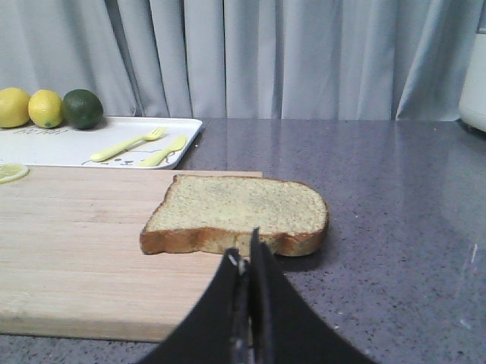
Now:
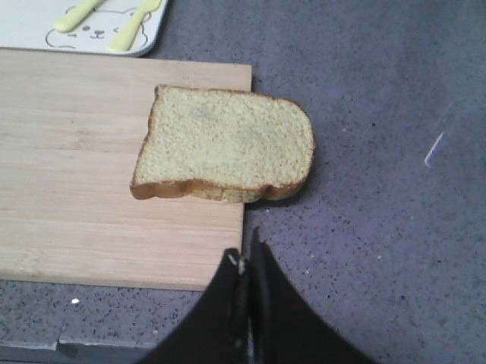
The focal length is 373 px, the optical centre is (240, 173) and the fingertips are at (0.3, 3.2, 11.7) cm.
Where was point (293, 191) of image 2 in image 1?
[310, 243]
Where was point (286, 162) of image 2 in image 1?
[300, 219]
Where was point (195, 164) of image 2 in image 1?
[207, 218]
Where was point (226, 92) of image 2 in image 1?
[239, 177]
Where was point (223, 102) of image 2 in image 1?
[236, 183]
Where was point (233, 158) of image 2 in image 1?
[246, 215]
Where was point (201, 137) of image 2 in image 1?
[215, 202]
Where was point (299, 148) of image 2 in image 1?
[312, 211]
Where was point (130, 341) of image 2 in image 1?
out of view
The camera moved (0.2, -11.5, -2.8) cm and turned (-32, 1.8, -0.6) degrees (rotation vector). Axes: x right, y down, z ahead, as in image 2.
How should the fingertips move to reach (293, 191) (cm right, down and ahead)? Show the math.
Match in image 1: (310, 243)
Lens distortion: small
Without the rotation = (310, 243) rotated by (32, -1.8, 0.6) degrees = (301, 28)
Disparity in y = 28 - 191 = -163 px
Pixels from centre = 28 - 173 = -145 px
Depth = (focal length · move down - pixels from centre · move ahead) / disparity = (373 · (-11.5) - (-145) · (-2.8)) / (-163) = (-4289.5 - 406) / (-163) = -4695.5 / (-163) = 28.8 cm
Right of the camera = (x - centre x) · depth / focal length = (293 - 240) · 28.8 / 373 = 4.1 cm
Down from the camera = (y - centre y) · depth / focal length = (191 - 173) · 28.8 / 373 = 1.4 cm
Offset = (right, down, depth) - fingertips = (4.1, 1.4, 28.8) - (0.3, 3.2, 11.7) = (3.8, -1.8, 17.1) cm
If I closed now, would that point be between the fingertips? no
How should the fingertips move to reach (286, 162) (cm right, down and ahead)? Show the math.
Match in image 1: (300, 219)
Lens distortion: small
Without the rotation = (300, 219) rotated by (32, -1.8, 0.6) degrees = (293, 0)
Disparity in y = 0 - 162 = -162 px
Pixels from centre = 0 - 173 = -173 px
Depth = (focal length · move down - pixels from centre · move ahead) / disparity = (373 · (-11.5) - (-173) · (-2.8)) / (-162) = (-4289.5 - 484.4) / (-162) = -4773.9 / (-162) = 29.5 cm
Right of the camera = (x - centre x) · depth / focal length = (286 - 240) · 29.5 / 373 = 3.6 cm
Down from the camera = (y - centre y) · depth / focal length = (162 - 173) · 29.5 / 373 = -0.9 cm
Offset = (right, down, depth) - fingertips = (3.6, -0.9, 29.5) - (0.3, 3.2, 11.7) = (3.3, -4.1, 17.8) cm
If I closed now, would that point be between the fingertips? no
